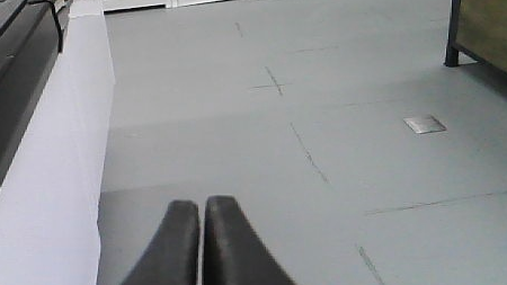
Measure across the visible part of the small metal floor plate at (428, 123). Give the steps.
True size ≈ 12.2 cm
Opposite edges: (409, 126), (441, 122)
Size in the image = sqrt((441 - 409)^2 + (126 - 122)^2) = 32 px
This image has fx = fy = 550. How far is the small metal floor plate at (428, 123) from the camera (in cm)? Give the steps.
Depth = focal length * true size / size in the image = 550 * 12.2 / 32 = 209.7 cm
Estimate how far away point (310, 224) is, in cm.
159.8
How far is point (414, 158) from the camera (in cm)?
186.9
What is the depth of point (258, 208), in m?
1.69
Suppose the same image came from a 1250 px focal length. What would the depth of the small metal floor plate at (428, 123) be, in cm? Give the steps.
Depth = focal length * true size / size in the image = 1250 * 12.2 / 32 = 476.6 cm
